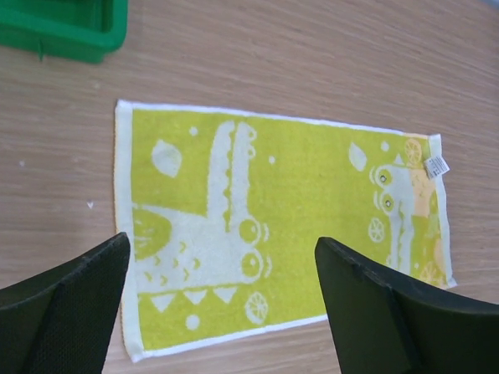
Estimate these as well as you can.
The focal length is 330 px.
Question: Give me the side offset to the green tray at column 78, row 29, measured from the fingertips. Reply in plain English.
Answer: Something like 112 mm to the left.

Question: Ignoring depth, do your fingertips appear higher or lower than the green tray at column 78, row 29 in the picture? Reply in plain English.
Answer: The fingertips are lower in the picture.

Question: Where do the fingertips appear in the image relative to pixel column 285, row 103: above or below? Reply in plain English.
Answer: The fingertips appear below pixel column 285, row 103 in the image.

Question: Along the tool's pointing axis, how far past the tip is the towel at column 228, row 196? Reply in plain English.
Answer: Close to 149 mm.

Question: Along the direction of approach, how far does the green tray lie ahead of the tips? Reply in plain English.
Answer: Looks like 177 mm.

